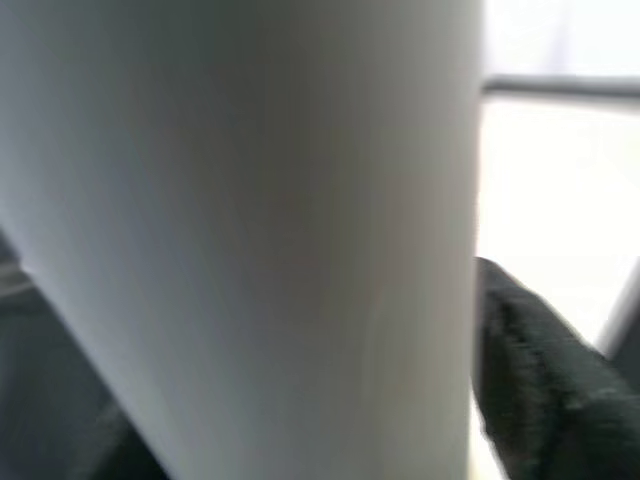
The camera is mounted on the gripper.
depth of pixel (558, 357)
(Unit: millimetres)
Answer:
63
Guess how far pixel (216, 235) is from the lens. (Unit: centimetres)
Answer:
5.0
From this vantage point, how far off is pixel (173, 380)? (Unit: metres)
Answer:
0.062
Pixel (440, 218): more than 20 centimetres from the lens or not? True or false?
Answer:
False
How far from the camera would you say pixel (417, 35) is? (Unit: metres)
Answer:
0.047
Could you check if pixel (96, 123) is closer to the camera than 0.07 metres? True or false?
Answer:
True
